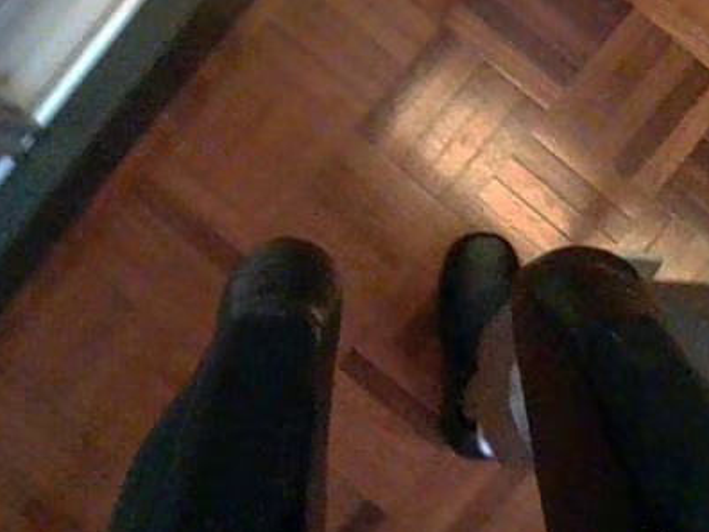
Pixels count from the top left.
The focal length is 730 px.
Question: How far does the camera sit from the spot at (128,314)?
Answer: 645 mm

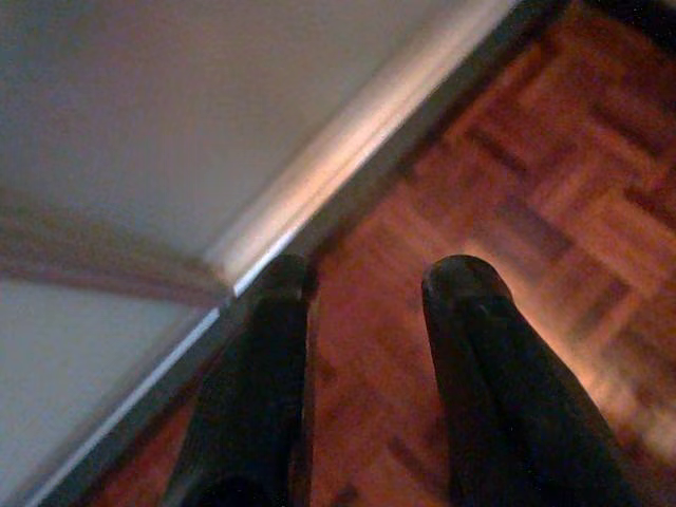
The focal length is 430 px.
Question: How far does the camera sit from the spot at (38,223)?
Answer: 361 mm

